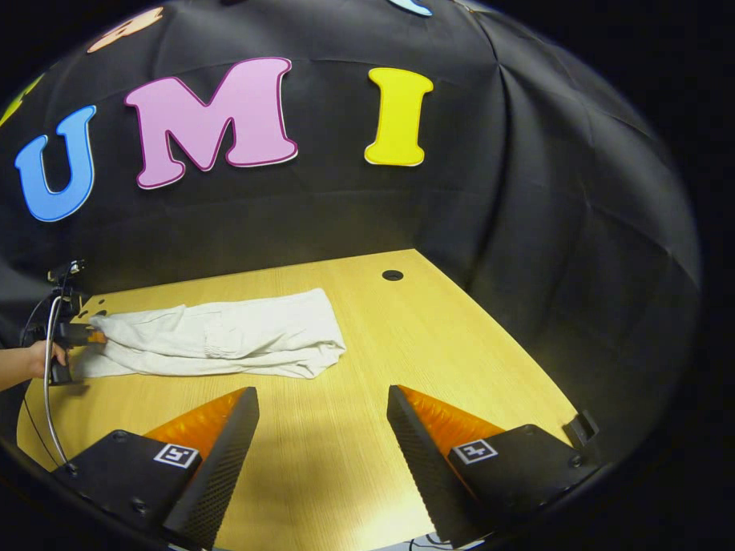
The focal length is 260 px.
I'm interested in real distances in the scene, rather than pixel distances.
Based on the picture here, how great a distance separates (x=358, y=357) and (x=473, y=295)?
655 millimetres

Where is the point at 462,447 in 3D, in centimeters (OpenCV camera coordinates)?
(4.1, 7.1, 7.2)

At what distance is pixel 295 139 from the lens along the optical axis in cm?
47.9

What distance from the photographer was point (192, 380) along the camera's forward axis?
339 mm

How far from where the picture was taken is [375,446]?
276mm

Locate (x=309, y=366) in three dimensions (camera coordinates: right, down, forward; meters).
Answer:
(-0.093, 0.176, 0.402)

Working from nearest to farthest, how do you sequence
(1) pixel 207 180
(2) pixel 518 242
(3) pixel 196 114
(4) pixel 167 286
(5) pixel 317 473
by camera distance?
(5) pixel 317 473, (3) pixel 196 114, (1) pixel 207 180, (4) pixel 167 286, (2) pixel 518 242

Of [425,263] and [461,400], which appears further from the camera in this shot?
[425,263]

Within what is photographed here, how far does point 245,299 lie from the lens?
0.574 m

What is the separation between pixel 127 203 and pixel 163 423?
56.2 centimetres

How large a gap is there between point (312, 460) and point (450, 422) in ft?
0.872

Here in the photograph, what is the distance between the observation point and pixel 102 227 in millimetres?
380

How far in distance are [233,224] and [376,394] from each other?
53.4 cm

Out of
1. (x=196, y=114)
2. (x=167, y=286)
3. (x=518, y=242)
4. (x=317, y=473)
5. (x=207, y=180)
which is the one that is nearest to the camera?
(x=317, y=473)

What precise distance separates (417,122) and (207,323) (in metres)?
0.746

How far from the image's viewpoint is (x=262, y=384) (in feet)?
1.182

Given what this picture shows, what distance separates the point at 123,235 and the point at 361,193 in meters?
0.650

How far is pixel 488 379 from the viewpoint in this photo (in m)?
0.383

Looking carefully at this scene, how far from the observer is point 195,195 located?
1.527 ft

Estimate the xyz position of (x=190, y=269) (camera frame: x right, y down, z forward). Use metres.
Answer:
(-0.485, -0.022, 0.587)

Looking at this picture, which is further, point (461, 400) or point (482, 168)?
point (482, 168)

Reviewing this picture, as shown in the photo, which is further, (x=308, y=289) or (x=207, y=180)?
(x=308, y=289)

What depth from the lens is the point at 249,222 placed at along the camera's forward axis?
1.880ft
